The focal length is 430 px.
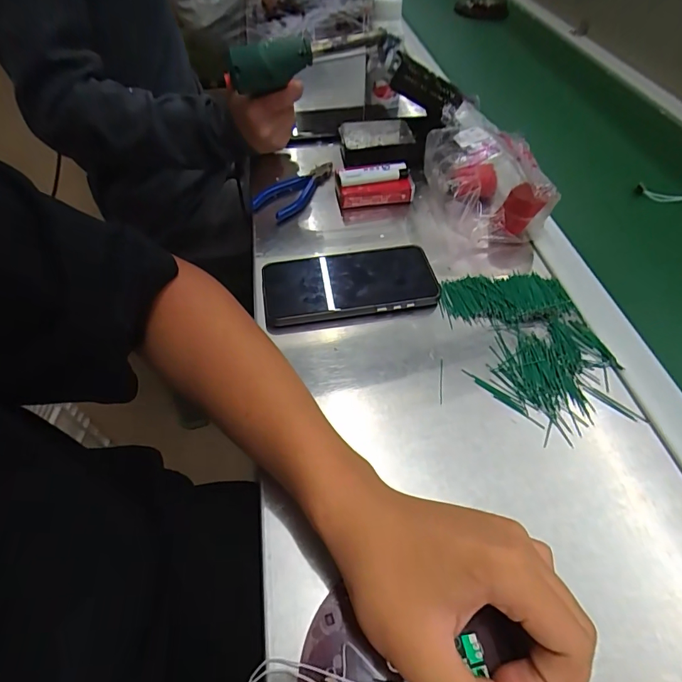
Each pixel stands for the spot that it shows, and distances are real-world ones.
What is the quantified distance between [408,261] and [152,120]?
1.305 feet

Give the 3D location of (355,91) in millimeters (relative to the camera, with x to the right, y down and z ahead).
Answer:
(20, -352, 607)

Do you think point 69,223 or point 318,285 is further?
point 318,285

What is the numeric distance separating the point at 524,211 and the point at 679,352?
32.9cm

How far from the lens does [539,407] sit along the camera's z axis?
339 millimetres

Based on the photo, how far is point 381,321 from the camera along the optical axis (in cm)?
40.4

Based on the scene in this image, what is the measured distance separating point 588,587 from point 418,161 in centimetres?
46.8

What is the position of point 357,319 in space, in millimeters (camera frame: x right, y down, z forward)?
(15, -21, 400)

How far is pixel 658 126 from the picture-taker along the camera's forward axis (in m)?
0.68

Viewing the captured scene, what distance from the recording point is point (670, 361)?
588 millimetres

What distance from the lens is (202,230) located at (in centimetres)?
74.9

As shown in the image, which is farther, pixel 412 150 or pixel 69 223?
pixel 412 150

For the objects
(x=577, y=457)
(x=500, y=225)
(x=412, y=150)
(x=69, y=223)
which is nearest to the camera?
(x=69, y=223)

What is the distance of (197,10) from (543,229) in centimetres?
177.9

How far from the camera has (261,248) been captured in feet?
1.52

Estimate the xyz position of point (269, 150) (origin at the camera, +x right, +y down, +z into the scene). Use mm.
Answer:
(-94, -252, 568)

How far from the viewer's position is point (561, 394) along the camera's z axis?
1.133 feet

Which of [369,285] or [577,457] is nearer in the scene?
[577,457]

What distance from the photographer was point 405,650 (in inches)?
7.71

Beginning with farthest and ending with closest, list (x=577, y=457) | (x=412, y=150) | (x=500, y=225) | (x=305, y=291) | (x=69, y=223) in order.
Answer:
(x=412, y=150) > (x=500, y=225) > (x=305, y=291) > (x=577, y=457) > (x=69, y=223)

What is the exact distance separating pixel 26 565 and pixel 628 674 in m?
0.37

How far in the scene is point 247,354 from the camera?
0.29 meters

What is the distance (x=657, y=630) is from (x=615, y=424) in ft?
0.44
